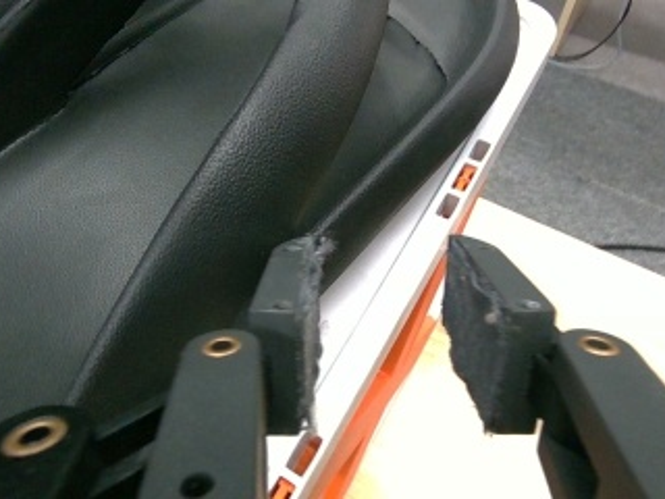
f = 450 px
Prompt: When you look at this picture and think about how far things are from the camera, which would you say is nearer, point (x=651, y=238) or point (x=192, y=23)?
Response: point (x=192, y=23)

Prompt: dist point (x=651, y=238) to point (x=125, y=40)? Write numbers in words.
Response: forty-seven inches

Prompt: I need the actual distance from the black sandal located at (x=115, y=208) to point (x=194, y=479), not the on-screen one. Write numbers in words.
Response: four inches

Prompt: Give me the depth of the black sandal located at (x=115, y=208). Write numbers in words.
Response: five inches

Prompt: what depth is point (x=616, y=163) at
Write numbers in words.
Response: forty-five inches

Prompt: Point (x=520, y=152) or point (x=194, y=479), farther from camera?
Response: point (x=520, y=152)

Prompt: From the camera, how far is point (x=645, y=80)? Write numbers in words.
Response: fifty inches

